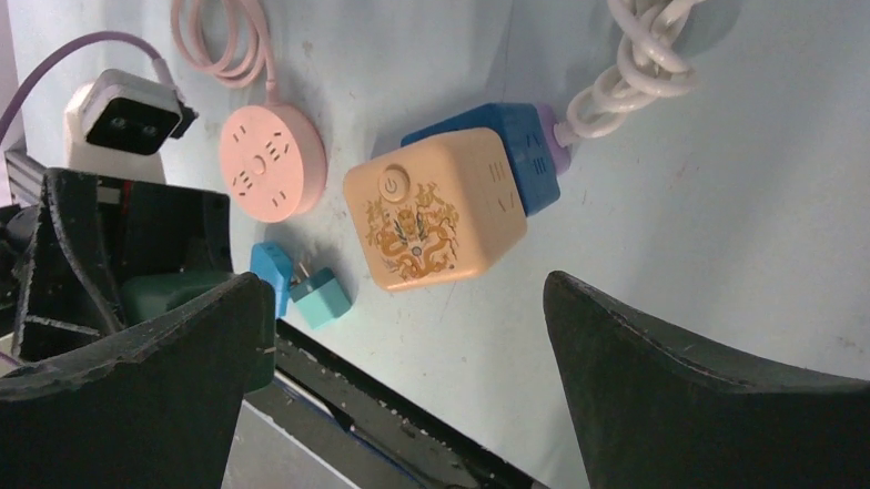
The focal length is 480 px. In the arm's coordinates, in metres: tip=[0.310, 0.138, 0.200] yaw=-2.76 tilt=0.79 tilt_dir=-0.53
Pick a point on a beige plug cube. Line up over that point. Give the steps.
Beige plug cube: pixel (433, 200)
Going straight down, the gripper lands at: (457, 245)
Offset right in the picture ≈ -0.011 m
Offset up in the picture ≈ 0.016 m
Picture right, in the arm's axes = (cos(yaw), sin(yaw)) = (cos(-2.76), sin(-2.76)) = (-0.928, -0.372)
Picture up, in the arm's axes = (-sin(yaw), cos(yaw)) = (0.372, -0.928)
Move = offset right * picture right + offset up * picture up = -0.011 * (-0.928, -0.372) + 0.016 * (0.372, -0.928) = (0.016, -0.011) m
Goal = tip + move = (0.310, 0.138) + (0.016, -0.011) = (0.326, 0.127) m
Length of the move = sqrt(0.016^2 + (-0.011)^2) = 0.019 m
Already lined up (within 0.02 m)? 0.019 < 0.02, so yes
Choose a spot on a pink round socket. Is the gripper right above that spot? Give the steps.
Pink round socket: pixel (273, 161)
Going straight down, the gripper lands at: (457, 245)
Offset right in the picture ≈ -0.226 m
Offset up in the picture ≈ 0.000 m
Picture right, in the arm's axes = (cos(yaw), sin(yaw)) = (cos(-2.76), sin(-2.76)) = (-0.928, -0.372)
Picture up, in the arm's axes = (-sin(yaw), cos(yaw)) = (0.372, -0.928)
Move = offset right * picture right + offset up * picture up = -0.226 * (-0.928, -0.372) + 0.000 * (0.372, -0.928) = (0.210, 0.084) m
Goal = tip + move = (0.310, 0.138) + (0.210, 0.084) = (0.520, 0.222) m
Length of the move = sqrt(0.210^2 + 0.084^2) = 0.226 m
Lined up (within 0.02 m)? 0.226 >= 0.02, so no
